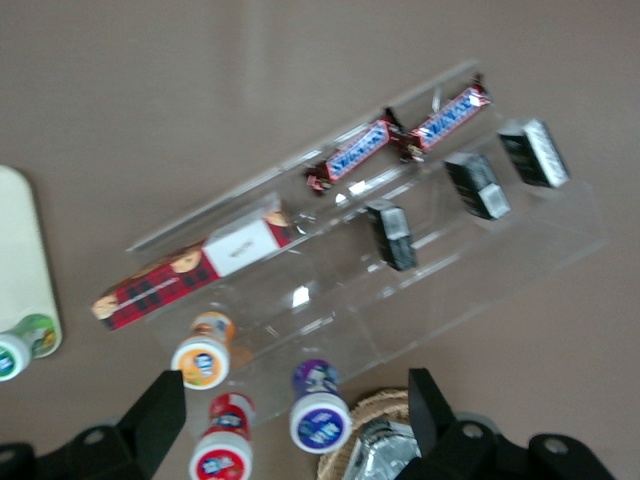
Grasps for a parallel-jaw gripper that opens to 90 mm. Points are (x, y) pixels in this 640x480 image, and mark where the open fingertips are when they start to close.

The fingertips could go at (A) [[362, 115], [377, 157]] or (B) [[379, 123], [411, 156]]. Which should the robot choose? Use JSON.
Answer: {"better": "A", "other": "too_narrow"}

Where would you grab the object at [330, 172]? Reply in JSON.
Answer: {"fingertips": [[388, 162], [402, 117]]}

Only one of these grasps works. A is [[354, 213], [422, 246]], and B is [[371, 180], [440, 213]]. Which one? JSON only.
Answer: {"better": "A", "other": "slips"}

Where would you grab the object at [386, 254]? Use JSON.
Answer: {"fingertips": [[367, 241], [410, 225]]}

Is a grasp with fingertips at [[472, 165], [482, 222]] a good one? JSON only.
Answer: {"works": false, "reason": "finger_hits_object"}

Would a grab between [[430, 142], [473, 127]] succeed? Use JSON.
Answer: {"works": false, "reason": "misses"}

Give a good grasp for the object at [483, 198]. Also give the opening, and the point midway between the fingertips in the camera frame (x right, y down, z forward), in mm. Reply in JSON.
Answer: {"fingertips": [[445, 202], [500, 165]], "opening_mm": 74, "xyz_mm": [166, -64, 431]}

